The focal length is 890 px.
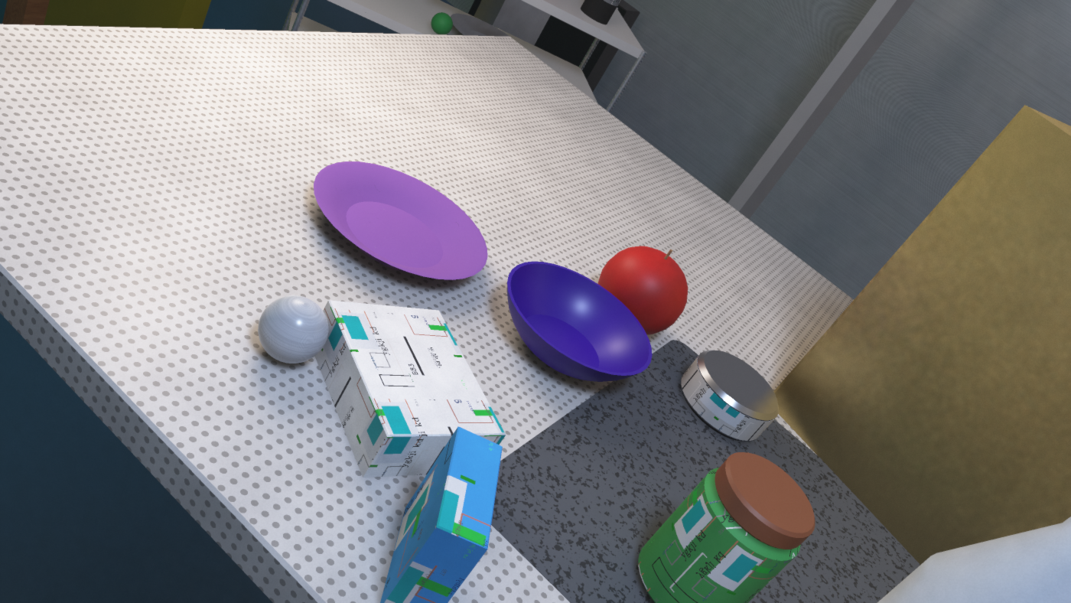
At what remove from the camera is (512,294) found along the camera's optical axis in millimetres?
725

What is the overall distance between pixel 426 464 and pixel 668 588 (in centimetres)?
16.7

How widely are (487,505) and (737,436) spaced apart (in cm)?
36.9

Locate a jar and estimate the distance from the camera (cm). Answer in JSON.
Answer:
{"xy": [727, 535], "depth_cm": 51.7}

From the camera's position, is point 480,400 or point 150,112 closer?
point 480,400

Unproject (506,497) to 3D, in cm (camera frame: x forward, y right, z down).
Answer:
(56.9, -1.9, 12.5)

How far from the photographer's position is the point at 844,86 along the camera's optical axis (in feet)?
7.670

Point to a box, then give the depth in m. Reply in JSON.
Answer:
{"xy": [445, 523], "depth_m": 0.424}

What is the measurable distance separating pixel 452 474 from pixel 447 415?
93 mm

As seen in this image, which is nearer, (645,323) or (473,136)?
(645,323)

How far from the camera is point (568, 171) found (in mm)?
1060

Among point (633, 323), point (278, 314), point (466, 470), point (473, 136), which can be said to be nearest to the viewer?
point (466, 470)

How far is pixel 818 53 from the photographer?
332.1cm

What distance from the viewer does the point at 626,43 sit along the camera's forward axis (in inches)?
66.32

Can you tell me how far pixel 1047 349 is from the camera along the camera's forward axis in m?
0.691

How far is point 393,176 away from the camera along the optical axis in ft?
2.589

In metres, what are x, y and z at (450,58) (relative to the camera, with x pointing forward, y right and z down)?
(1.163, -0.111, -0.318)

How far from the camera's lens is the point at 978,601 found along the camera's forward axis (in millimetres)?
354

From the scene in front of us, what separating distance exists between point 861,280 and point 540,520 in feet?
10.239
